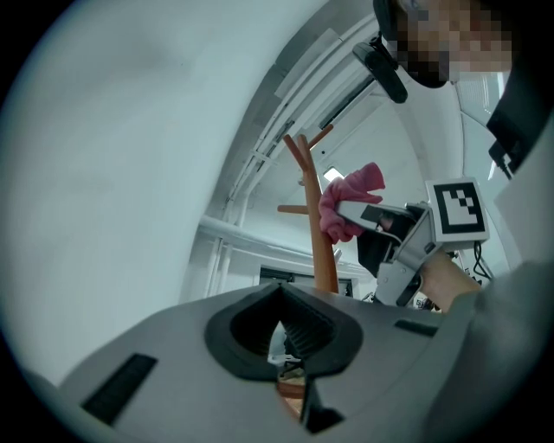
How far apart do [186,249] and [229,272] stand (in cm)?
81.2

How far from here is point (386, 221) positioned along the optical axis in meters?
0.134

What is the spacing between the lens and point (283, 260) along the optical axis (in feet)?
7.951

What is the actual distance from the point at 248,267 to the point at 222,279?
52.0 cm

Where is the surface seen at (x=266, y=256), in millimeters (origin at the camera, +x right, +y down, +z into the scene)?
(-190, 609, 2234)

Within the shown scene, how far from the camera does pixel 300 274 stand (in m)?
2.771

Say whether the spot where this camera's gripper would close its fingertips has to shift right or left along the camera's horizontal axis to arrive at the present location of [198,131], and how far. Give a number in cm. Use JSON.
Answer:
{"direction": "left", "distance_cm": 25.9}

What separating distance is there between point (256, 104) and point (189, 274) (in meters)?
2.293

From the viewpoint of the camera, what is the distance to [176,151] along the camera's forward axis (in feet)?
0.857

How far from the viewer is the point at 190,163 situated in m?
0.408

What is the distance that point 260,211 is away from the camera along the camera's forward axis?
2.402 meters

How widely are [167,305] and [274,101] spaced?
2.249 meters

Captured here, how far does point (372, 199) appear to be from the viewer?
0.544 ft

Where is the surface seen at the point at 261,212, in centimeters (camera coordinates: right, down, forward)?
(-28.4, -17.8, 242.1)

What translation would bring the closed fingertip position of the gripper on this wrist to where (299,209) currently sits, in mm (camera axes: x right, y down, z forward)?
(36, -78, 147)

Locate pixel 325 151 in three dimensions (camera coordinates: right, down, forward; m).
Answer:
(0.773, -1.132, 1.884)

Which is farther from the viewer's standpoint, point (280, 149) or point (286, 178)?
point (286, 178)

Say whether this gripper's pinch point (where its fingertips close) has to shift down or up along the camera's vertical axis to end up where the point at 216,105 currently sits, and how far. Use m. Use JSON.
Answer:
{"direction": "up", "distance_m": 0.464}

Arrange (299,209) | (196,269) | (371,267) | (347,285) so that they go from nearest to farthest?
1. (371,267)
2. (299,209)
3. (196,269)
4. (347,285)

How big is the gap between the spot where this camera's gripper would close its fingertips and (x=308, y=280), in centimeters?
308.9

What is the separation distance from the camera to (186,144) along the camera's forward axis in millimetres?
298

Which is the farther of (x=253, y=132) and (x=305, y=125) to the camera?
(x=253, y=132)

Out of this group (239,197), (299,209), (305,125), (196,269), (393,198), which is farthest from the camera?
(393,198)

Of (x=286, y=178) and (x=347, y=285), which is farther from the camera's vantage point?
(x=347, y=285)

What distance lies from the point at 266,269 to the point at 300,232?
109.3cm

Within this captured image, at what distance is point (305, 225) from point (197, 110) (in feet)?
9.717

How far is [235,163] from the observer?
6.368 feet
